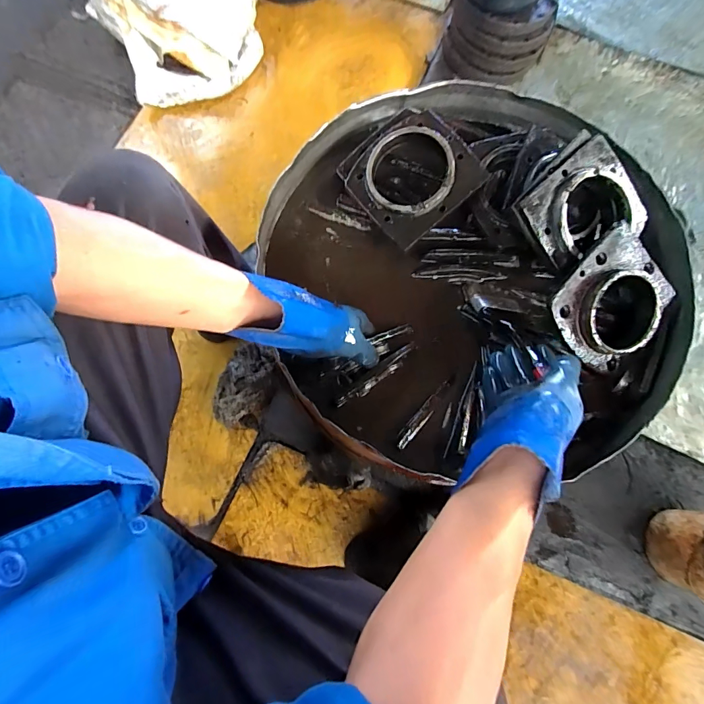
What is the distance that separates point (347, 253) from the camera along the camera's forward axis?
0.592 m

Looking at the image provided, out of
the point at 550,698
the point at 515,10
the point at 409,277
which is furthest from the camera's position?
the point at 515,10

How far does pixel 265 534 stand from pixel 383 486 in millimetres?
267

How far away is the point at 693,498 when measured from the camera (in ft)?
2.689

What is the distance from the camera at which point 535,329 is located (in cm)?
54.1

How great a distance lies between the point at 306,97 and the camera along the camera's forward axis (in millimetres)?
1139

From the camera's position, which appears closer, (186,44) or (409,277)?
(409,277)

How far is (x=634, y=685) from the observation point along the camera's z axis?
775mm

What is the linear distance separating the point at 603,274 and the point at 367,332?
29.5 cm

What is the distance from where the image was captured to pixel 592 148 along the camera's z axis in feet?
1.622

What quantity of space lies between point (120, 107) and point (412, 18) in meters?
0.904

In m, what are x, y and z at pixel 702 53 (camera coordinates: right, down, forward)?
(1.005, -0.858, 1.142)

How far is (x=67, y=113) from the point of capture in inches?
43.95

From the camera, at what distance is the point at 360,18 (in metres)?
1.219

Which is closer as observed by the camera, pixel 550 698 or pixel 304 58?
pixel 550 698

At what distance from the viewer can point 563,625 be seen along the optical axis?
0.795 m

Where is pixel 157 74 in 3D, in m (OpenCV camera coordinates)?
(-0.538, -0.769, 1.103)

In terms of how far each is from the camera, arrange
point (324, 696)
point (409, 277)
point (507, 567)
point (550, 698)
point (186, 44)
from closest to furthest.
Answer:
1. point (324, 696)
2. point (507, 567)
3. point (409, 277)
4. point (550, 698)
5. point (186, 44)

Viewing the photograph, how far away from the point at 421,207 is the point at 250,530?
715 mm

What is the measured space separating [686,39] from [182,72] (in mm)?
1441

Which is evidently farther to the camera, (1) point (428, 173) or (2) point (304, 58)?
(2) point (304, 58)

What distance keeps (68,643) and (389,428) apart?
37.0 cm

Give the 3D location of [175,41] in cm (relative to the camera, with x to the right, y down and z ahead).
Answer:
(-48.4, -85.2, 109.2)
